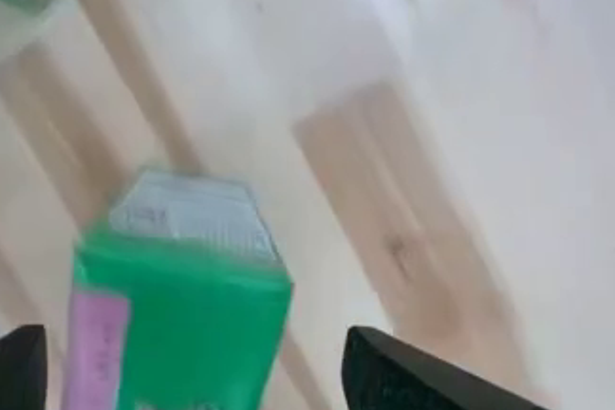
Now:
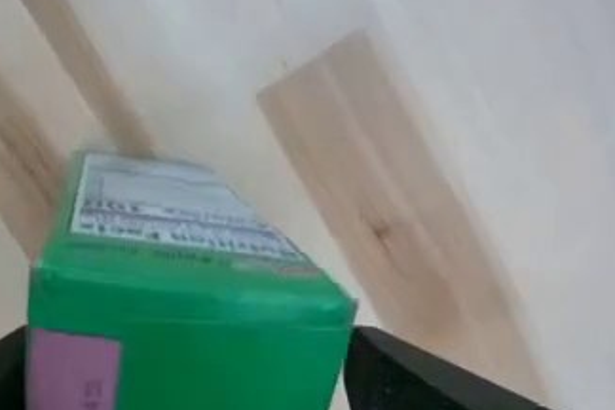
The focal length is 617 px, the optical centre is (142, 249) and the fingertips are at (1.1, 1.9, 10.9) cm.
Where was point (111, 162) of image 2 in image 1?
[162, 177]
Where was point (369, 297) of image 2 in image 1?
[382, 303]
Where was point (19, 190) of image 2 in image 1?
[88, 197]
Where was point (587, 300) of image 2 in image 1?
[577, 315]
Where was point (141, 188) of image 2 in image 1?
[177, 199]
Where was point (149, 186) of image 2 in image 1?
[183, 197]
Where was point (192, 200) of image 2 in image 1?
[212, 209]
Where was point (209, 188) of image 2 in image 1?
[231, 201]
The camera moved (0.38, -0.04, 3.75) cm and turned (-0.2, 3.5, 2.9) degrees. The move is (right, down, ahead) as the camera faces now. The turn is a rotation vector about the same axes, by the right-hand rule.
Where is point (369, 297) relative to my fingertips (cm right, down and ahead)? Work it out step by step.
Match in image 1: (382, 303)
Lens distortion: small
With the camera's turn undone = (382, 303) rotated by (0.2, -3.5, -2.9) degrees = (342, 289)
Parallax in x = 342 - 369 = -27 px
Pixels from centre = 342 - 142 = 200 px
Depth = (focal length * move right - pixels from centre * move ahead) / parallax = (617 * 0.38 - 200 * 3.75) / (-27) = (234.46 - 750) / (-27) = -515.54 / (-27) = 19.1 cm
Right of the camera = (x - centre x) * depth / focal length = (369 - 142) * 19.1 / 617 = 7.0 cm
Down from the camera = (y - centre y) * depth / focal length = (297 - 249) * 19.1 / 617 = 1.5 cm
From the fingertips = (right, down, depth) - fingertips = (7.0, 1.5, 19.1) - (1.1, 1.9, 10.9) = (5.9, -0.4, 8.2) cm
Between the fingers? no
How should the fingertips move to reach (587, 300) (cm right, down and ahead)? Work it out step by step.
Match in image 1: (577, 315)
Lens distortion: small
With the camera's turn undone = (577, 315) rotated by (0.2, -3.5, -2.9) degrees = (525, 290)
Parallax in x = 525 - 587 = -62 px
Pixels from centre = 525 - 142 = 383 px
Depth = (focal length * move right - pixels from centre * move ahead) / parallax = (617 * 0.38 - 383 * 3.75) / (-62) = (234.46 - 1436.25) / (-62) = -1201.79 / (-62) = 19.4 cm
Right of the camera: about 14.2 cm
Down from the camera: about 1.7 cm
From the fingertips = (right, down, depth) - fingertips = (14.2, 1.7, 19.4) - (1.1, 1.9, 10.9) = (13.1, -0.2, 8.5) cm
Between the fingers? no
